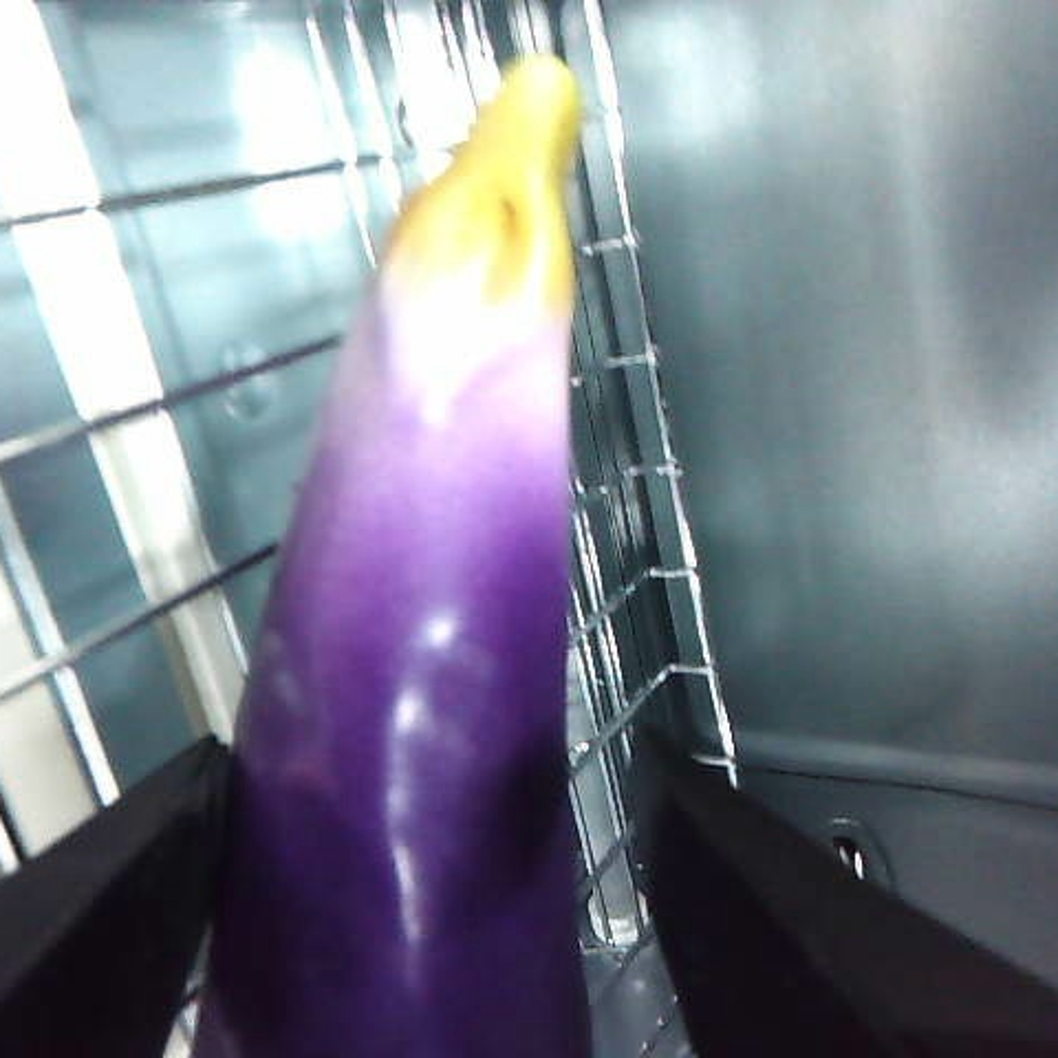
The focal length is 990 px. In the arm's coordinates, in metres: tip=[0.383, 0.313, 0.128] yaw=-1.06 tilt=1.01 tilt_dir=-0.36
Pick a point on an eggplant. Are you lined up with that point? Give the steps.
Eggplant: at (397, 904)
Where the gripper would land if lowered vertically: (435, 764)
Offset right in the picture: about -0.019 m
Offset up in the picture: about -0.013 m
Picture right, in the arm's axes = (cos(yaw), sin(yaw)) = (cos(-1.06), sin(-1.06)) = (0.489, -0.872)
Picture up, in the arm's axes = (-sin(yaw), cos(yaw)) = (0.872, 0.489)
Move = offset right * picture right + offset up * picture up = -0.019 * (0.489, -0.872) + (-0.013) * (0.872, 0.489) = (-0.021, 0.010) m
Goal = tip + move = (0.383, 0.313) + (-0.021, 0.010) = (0.362, 0.323) m
Distance to move = sqrt((-0.021)^2 + 0.010^2) = 0.023 m
Lined up (within 0.02 m)? 0.023 >= 0.02, so no
